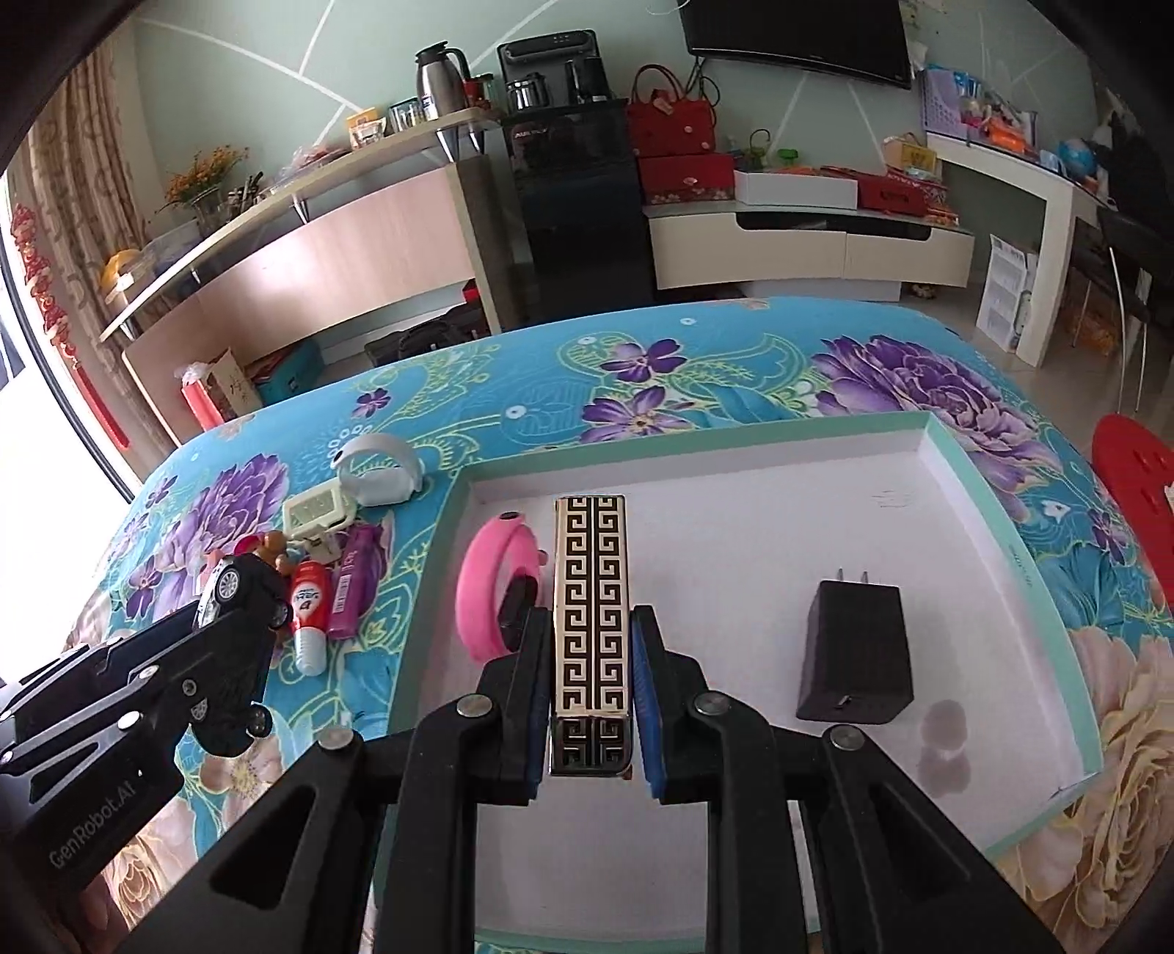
Operator: If a vertical crop line were drawn between the gold-and-black patterned lighter and the black charger, which side, right or left, should you keep to retain the black charger?
Robot: right
Operator: Where should a robot be, left or right of the black charger, to push it away from the side edge of the picture it's nearest?
Robot: right
